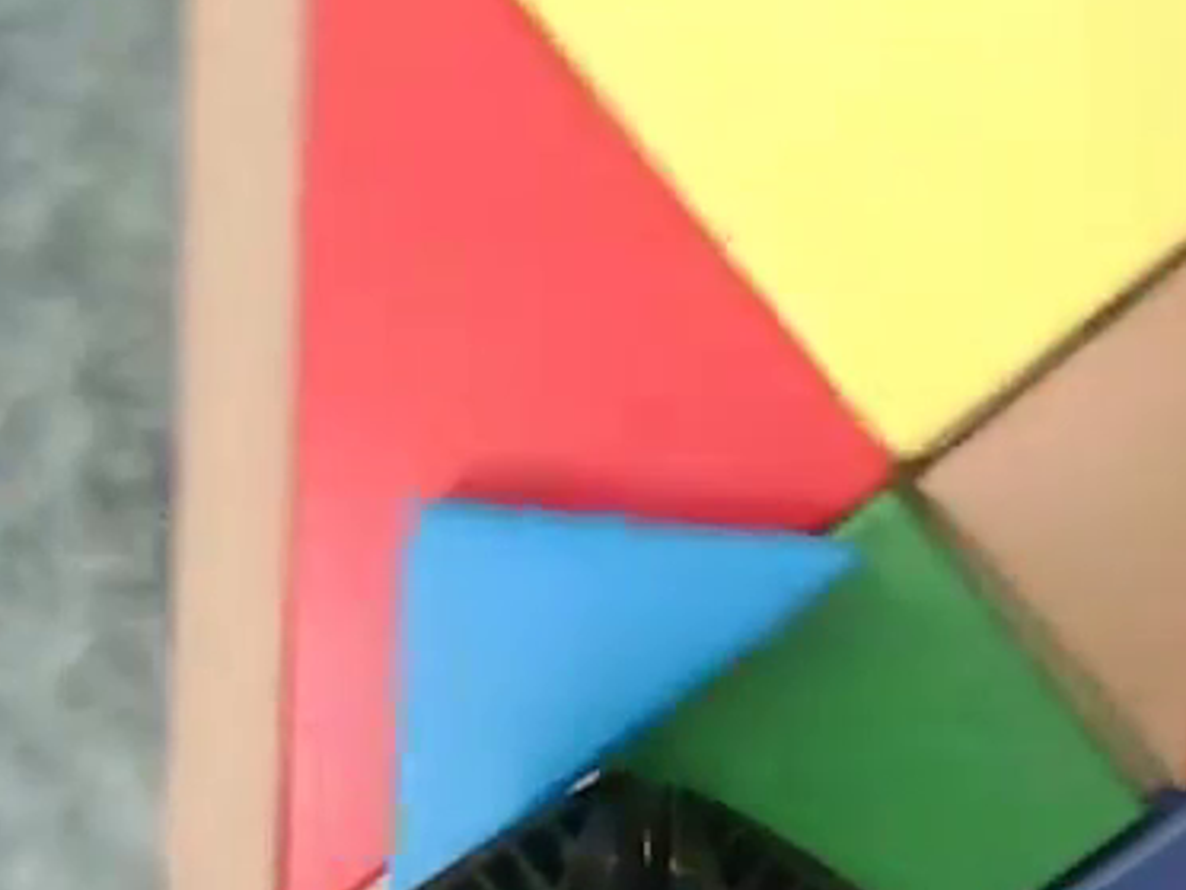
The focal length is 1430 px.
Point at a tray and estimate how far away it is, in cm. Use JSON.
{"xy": [224, 470], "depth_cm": 13.3}
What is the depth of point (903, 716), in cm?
13.3
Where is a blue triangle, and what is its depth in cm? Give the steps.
Position in the image: (543, 655)
Edges: (470, 506), (631, 736)
Size in the image = √((631 - 470)² + (736 - 506)²) = 281 px
Real size ≈ 2.5 cm
Distance from the camera = focal length · real size / size in the image = 1430 · 2.5 / 281 = 12.7 cm
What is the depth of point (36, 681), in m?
0.137
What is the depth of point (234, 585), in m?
0.135
